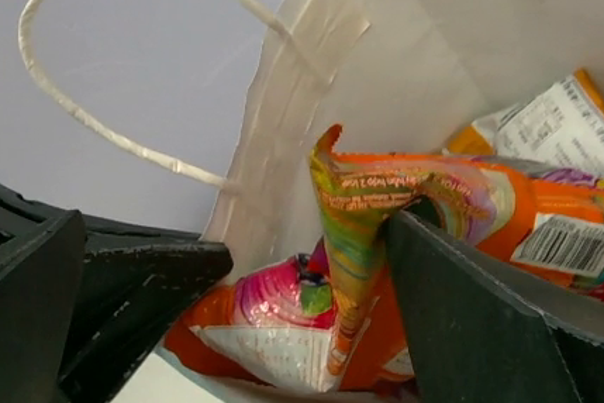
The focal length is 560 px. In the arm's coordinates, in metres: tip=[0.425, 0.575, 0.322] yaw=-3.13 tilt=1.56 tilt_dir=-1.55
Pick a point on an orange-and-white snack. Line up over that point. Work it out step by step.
Orange-and-white snack: at (368, 234)
Where the gripper would land: (332, 292)
Error right in the picture ≈ 0.027 m
Error up in the picture ≈ 0.000 m
Picture right, in the arm's axes = (cos(yaw), sin(yaw)) = (cos(-3.13), sin(-3.13)) = (-1.000, -0.012)
Picture up, in the arm's axes = (-sin(yaw), cos(yaw)) = (0.012, -1.000)
Move = error right · picture right + error up · picture up = 0.027 · (-1.000, -0.012) + 0.000 · (0.012, -1.000) = (-0.027, 0.000) m
Target = tip + move = (0.425, 0.575) + (-0.027, 0.000) = (0.398, 0.575) m
Distance to move = √((-0.027)² + 0.000²) = 0.027 m
Already lined up (within 0.02 m)? 0.027 ≥ 0.02, so no
